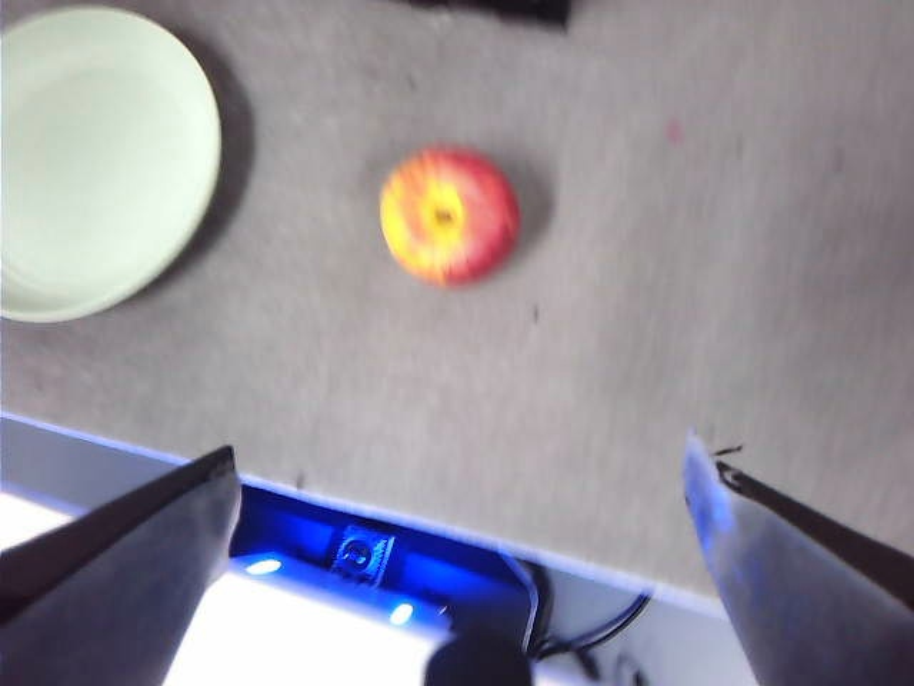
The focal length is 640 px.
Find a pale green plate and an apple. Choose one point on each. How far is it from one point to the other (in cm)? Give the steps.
Pale green plate: pixel (109, 103), depth ≈ 41.4 cm
Apple: pixel (449, 203), depth ≈ 31.7 cm
Offset across the image ≈ 23.6 cm
Depth offset = 41.4 - 31.7 = 9.7 cm
Distance = √(offset across the image² + depth offset²) = √(23.6² + 9.7²) = 25.5 cm
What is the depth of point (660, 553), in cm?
33.5
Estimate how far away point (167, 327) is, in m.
0.389
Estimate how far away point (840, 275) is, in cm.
34.6
